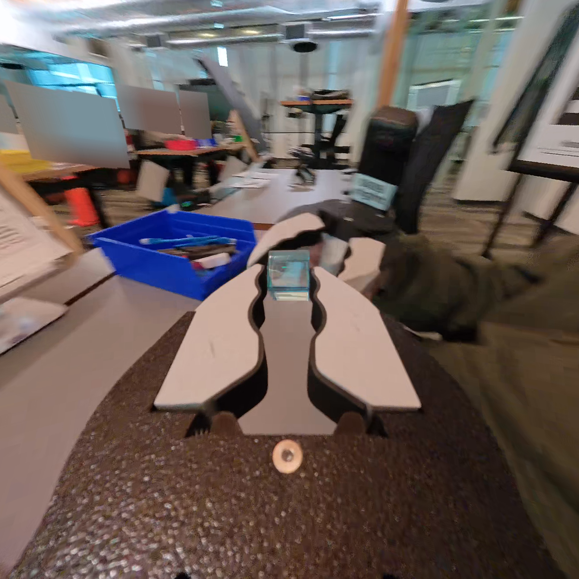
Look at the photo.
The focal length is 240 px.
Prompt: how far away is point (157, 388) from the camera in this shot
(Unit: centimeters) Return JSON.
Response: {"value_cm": 6.6}

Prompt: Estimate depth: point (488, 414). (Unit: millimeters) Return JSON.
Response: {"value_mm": 216}

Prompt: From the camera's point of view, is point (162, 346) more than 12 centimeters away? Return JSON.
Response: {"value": false}

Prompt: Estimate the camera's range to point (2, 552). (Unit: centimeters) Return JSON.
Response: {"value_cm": 20.3}

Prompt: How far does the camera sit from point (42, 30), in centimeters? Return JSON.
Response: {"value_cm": 485.8}

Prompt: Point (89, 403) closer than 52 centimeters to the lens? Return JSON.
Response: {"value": true}

